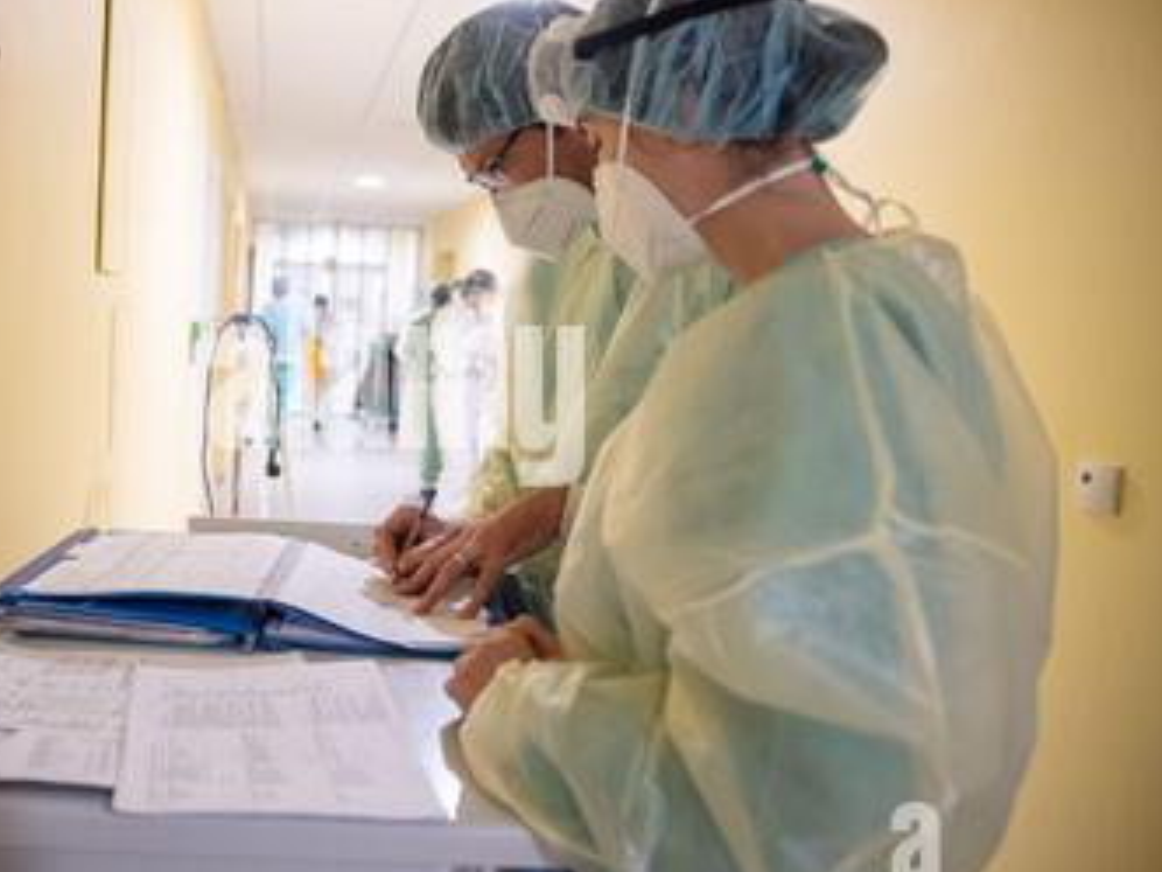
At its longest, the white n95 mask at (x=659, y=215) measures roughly 0.203m.
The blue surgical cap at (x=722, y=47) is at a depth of 1.047m.
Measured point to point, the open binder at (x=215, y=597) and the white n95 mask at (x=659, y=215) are 0.522m apart.
